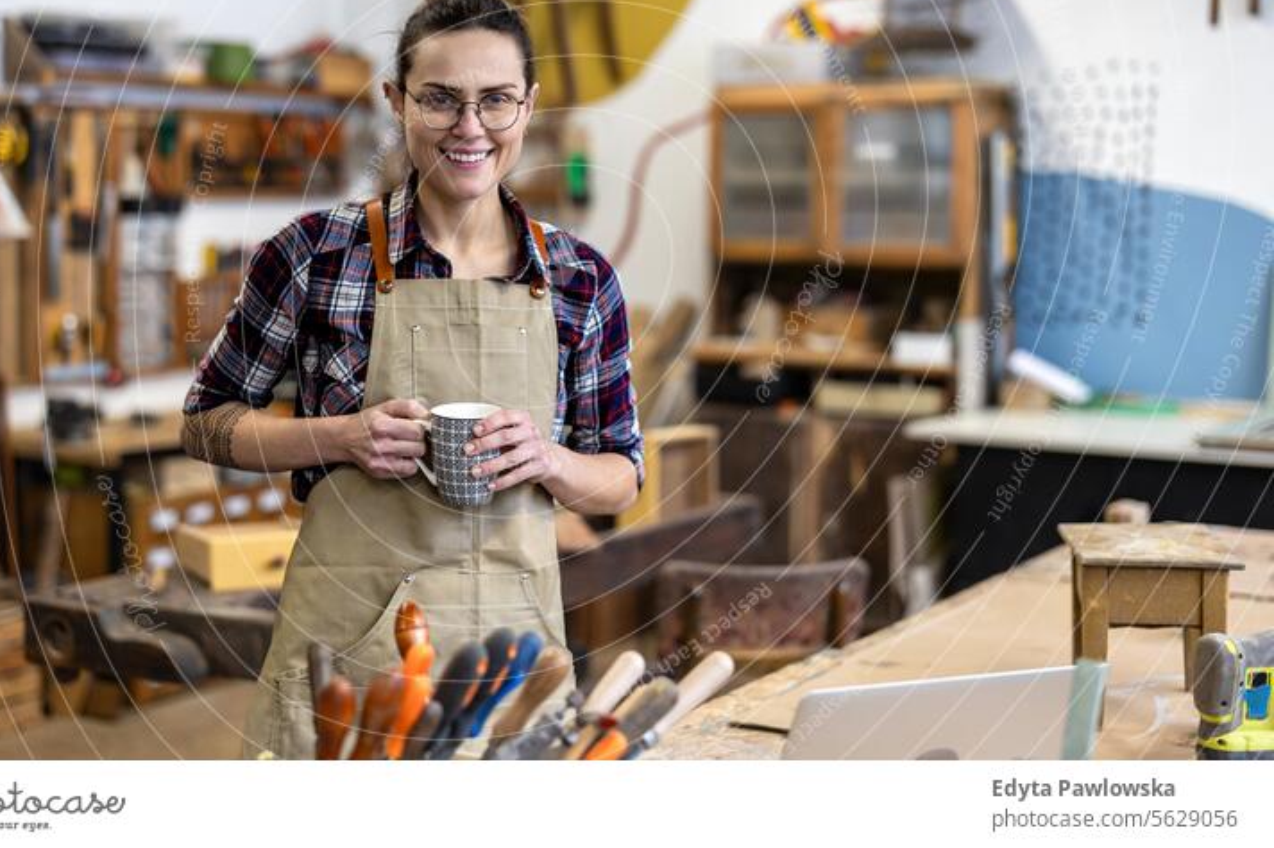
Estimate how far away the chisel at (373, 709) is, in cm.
134.8
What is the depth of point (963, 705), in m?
1.685
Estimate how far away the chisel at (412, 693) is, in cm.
134.1
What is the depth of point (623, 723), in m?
1.406
